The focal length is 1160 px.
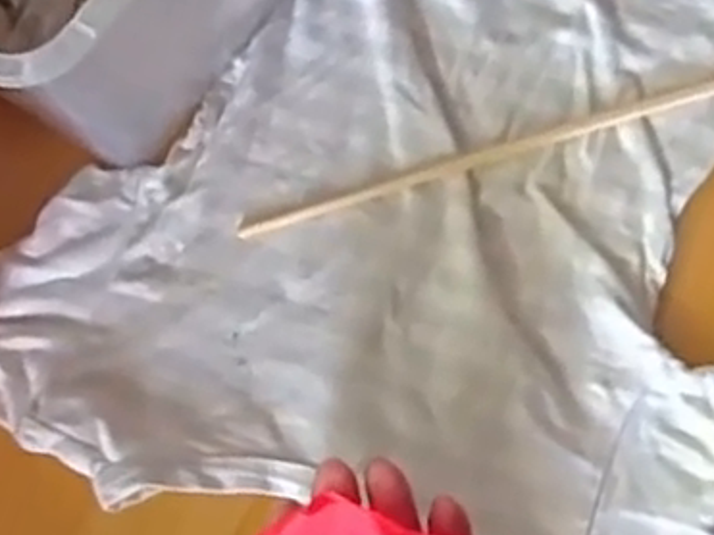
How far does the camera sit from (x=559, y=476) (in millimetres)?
442

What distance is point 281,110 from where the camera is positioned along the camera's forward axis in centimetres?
50.1

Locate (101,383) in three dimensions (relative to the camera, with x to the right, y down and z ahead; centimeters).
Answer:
(-9.8, 4.4, 46.0)

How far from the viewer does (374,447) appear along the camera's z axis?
44.4 centimetres

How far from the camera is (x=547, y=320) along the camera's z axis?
18.24 inches

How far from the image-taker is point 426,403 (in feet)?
1.485

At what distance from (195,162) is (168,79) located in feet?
0.118

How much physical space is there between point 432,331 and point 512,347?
0.033 metres

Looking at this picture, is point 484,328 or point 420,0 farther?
point 420,0

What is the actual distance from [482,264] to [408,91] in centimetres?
8.3

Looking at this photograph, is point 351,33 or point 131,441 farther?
point 351,33

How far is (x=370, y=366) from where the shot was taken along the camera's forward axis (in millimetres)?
457

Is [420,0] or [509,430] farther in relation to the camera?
[420,0]

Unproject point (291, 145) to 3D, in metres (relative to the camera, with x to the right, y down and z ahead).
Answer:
(-0.028, -0.052, 0.496)

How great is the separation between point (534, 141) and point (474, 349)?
0.092 m

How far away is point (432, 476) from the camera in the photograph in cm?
43.9

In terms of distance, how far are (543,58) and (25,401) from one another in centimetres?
25.4

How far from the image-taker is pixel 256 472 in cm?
44.7

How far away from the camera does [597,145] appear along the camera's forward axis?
483mm

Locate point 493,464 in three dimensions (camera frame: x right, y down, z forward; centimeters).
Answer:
(5.2, 7.5, 44.3)

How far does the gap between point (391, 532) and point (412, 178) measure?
0.166m
